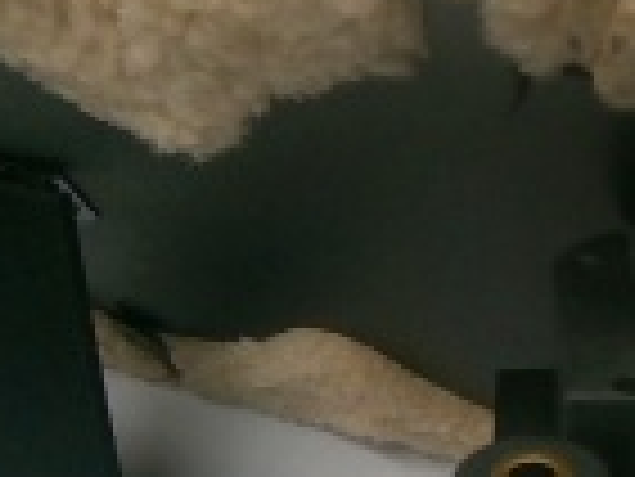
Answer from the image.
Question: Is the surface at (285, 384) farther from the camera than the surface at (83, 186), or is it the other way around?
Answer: surface at (285, 384)

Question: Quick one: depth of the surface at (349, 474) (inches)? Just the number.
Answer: 7.2

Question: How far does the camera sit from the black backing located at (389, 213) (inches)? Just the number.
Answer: 4.7

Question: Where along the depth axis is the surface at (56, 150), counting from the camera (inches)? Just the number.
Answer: 5.8

